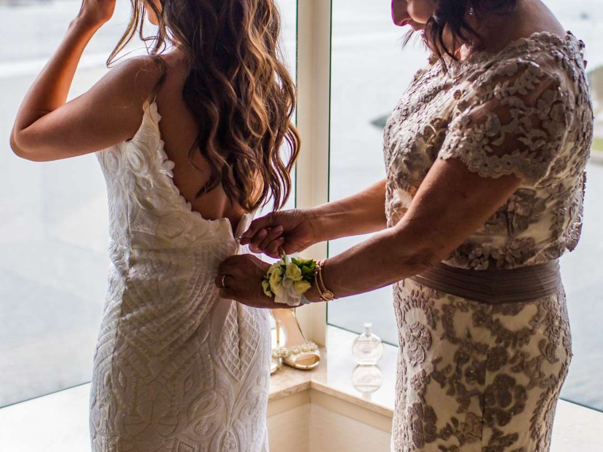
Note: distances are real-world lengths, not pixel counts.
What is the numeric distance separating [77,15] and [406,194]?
2.53ft

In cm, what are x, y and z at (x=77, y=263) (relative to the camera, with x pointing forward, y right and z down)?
(251, -60, 10)

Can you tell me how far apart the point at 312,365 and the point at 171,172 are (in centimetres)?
122

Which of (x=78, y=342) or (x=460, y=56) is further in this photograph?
(x=78, y=342)

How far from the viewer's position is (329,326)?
301cm

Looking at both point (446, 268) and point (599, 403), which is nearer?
point (446, 268)

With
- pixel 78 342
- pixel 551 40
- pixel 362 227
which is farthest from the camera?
pixel 78 342

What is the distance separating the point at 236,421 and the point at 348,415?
839 mm

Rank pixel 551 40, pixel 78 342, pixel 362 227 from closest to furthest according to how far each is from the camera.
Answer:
pixel 551 40, pixel 362 227, pixel 78 342

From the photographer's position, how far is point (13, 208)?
2.35 m

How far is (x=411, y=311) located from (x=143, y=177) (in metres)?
0.60

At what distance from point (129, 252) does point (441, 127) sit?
0.66 metres

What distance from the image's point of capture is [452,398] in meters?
1.81

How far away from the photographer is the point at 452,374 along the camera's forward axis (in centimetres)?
180

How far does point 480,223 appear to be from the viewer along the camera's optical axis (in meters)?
1.63

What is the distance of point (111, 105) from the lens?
1714mm

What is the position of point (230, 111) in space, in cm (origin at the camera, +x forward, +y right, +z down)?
(176, -14, -22)

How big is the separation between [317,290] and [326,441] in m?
1.12

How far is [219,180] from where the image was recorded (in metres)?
1.80

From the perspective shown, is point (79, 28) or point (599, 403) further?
point (599, 403)

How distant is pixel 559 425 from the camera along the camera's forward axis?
2.41 m

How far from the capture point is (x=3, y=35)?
87.8 inches

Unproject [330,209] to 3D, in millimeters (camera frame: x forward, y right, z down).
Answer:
(2111, 67, -40)
